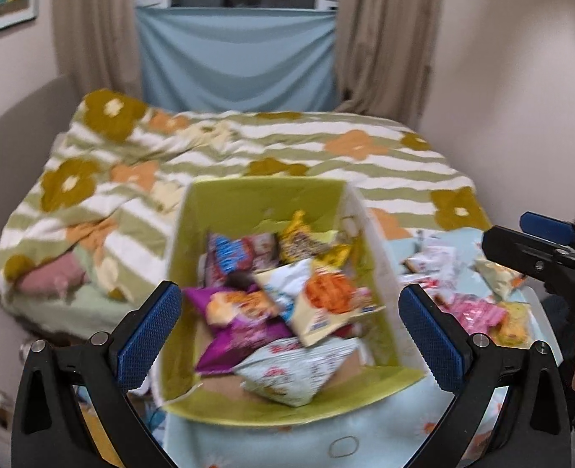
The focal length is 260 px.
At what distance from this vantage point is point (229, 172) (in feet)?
2.859

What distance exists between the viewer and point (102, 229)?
615 millimetres

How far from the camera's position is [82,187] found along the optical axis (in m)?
0.664

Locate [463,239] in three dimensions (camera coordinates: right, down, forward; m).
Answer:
(0.395, 0.021, 0.485)

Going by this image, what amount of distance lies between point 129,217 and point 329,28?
140.6cm

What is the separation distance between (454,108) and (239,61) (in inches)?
48.85

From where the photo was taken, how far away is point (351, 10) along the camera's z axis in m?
0.916

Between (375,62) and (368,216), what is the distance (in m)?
1.193

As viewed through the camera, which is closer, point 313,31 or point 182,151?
point 182,151

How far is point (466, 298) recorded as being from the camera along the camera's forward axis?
1.082ft

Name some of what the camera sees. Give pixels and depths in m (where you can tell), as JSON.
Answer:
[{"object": "purple bag", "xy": [234, 323], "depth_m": 0.257}, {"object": "green-lined cardboard box", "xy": [259, 201], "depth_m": 0.396}, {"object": "white bag", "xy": [293, 373], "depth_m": 0.213}, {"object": "striped flower quilt", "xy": [335, 155], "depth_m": 0.986}, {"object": "orange cheese-stick bag", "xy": [326, 302], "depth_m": 0.241}, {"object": "cloth", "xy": [251, 449]}]

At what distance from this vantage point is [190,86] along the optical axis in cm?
126.6

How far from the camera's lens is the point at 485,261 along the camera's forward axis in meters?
0.398

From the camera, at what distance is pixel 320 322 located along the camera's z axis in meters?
0.230

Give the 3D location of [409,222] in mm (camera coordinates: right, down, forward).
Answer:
(398, -33, 775)

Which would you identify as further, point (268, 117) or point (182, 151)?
point (268, 117)

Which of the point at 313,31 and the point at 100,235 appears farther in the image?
the point at 313,31

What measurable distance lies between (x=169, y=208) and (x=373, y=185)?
27.68 inches
